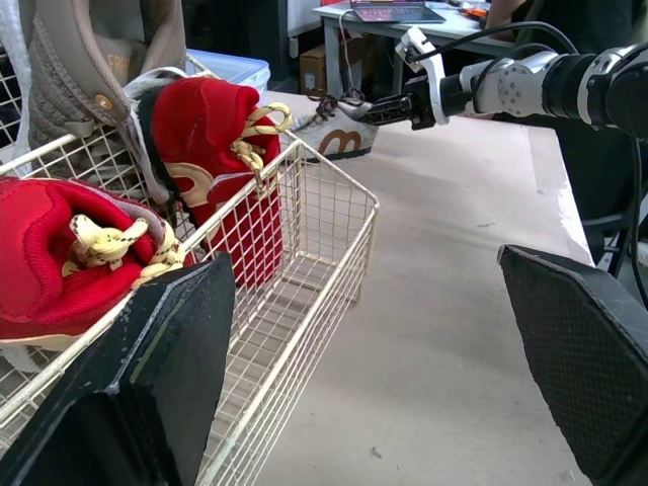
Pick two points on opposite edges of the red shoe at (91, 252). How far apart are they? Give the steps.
Physical size ≈ 5.8 cm
Endpoints: (91, 187), (91, 325)
Apparent size = 325 − 187 = 138 px
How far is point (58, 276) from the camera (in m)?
0.14
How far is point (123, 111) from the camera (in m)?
0.21
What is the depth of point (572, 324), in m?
0.07
